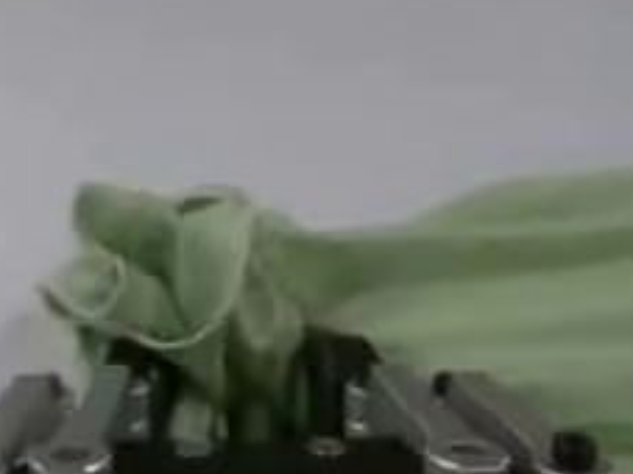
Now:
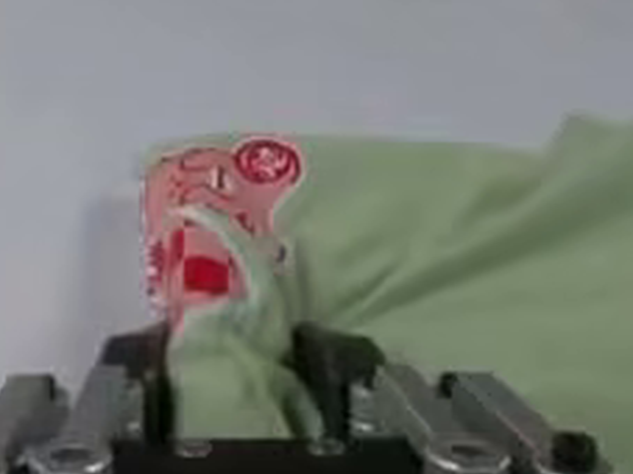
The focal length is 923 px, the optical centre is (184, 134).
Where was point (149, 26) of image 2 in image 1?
[151, 26]
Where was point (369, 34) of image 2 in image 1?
[355, 9]
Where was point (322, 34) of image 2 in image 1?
[310, 14]
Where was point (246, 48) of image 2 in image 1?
[240, 34]
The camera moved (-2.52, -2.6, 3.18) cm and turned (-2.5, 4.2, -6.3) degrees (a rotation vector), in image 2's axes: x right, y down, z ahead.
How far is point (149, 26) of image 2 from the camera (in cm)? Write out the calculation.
Match in image 1: (151, 26)
Lens distortion: small
Without the rotation = (151, 26) rotated by (2.5, -4.2, 6.3) degrees = (97, -22)
Parallax in x = 97 − 149 = -52 px
Pixels from centre = 97 − 184 = -87 px
Depth = (focal length × move right − pixels from centre × move ahead) / parallax = (923 × (-2.52) − (-87) × 3.18) / (-52) = (-2325.96 − (-276.66)) / (-52) = -2049.3 / (-52) = 39.4 cm
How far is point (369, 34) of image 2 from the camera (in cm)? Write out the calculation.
Match in image 1: (355, 9)
Lens distortion: small
Without the rotation = (355, 9) rotated by (2.5, -4.2, 6.3) degrees = (302, -15)
Parallax in x = 302 − 369 = -67 px
Pixels from centre = 302 − 184 = 118 px
Depth = (focal length × move right − pixels from centre × move ahead) / parallax = (923 × (-2.52) − 118 × 3.18) / (-67) = (-2325.96 − 375.24) / (-67) = -2701.2 / (-67) = 40.3 cm
